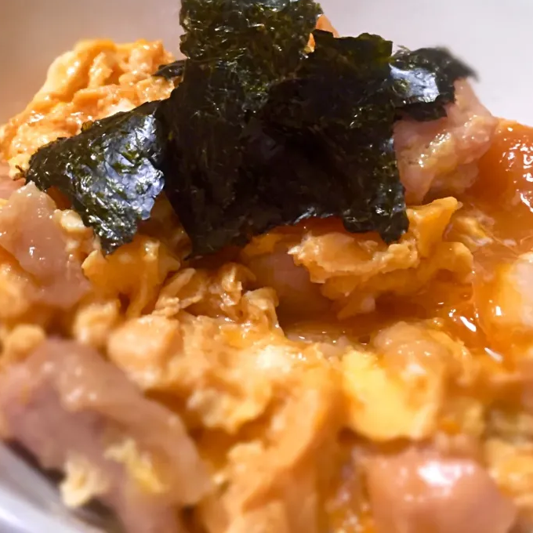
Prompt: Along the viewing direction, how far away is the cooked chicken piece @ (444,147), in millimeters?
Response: 258 mm.

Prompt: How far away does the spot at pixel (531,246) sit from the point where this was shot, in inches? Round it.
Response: 10 in.

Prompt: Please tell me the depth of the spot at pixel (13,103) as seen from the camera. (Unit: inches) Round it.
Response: 11 in.

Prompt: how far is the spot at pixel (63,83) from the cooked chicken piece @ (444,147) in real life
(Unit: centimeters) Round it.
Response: 9 cm.

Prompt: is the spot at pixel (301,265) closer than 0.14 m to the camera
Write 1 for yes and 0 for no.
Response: 0

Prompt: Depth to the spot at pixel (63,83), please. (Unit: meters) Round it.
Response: 0.28 m.

